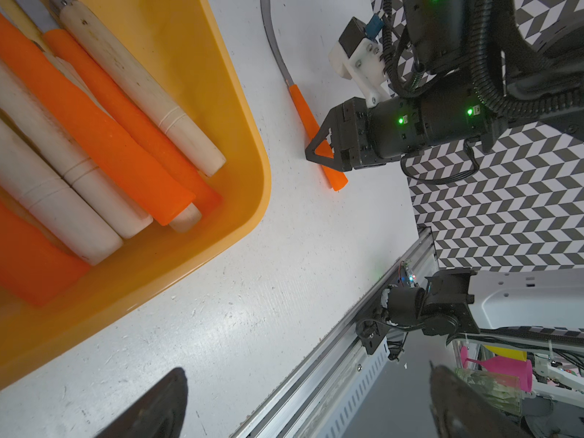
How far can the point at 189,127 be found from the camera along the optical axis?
0.621 ft

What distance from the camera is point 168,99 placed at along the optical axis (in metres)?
0.183

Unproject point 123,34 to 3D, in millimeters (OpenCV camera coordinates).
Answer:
(-134, -136, 199)

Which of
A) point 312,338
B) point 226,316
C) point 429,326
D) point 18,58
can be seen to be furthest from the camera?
point 429,326

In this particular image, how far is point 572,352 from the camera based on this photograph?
1.520 feet

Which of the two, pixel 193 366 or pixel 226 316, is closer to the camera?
pixel 193 366

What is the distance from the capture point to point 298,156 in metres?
0.343

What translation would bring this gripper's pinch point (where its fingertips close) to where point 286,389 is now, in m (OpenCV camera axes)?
(-0.006, 0.136, 0.192)

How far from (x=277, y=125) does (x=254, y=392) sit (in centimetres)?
29.6

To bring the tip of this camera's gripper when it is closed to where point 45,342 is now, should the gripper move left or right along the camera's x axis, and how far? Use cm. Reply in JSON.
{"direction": "left", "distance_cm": 10.4}

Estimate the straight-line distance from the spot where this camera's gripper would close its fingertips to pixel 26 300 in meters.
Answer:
0.156

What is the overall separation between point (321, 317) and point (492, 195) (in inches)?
19.07

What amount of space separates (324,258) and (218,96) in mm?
245

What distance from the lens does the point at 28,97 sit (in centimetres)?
14.1

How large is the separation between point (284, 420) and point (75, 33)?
37.9 centimetres

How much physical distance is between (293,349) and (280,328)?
0.116 ft

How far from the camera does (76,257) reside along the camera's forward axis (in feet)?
0.501

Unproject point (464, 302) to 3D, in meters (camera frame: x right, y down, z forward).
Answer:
(0.219, 0.099, 0.310)

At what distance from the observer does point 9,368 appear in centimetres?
9.3

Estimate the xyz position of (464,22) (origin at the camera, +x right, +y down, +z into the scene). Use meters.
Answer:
(0.125, -0.135, 0.186)

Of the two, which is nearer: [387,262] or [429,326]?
[429,326]

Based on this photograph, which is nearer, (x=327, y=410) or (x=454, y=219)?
(x=327, y=410)

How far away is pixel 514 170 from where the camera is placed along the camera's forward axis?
51.3 cm

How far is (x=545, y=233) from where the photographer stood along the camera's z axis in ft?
1.643

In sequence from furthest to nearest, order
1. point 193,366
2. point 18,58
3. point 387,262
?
point 387,262, point 193,366, point 18,58

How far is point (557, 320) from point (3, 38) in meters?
0.495

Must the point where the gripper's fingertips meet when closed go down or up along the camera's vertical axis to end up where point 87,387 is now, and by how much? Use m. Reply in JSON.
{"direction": "down", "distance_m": 0.055}
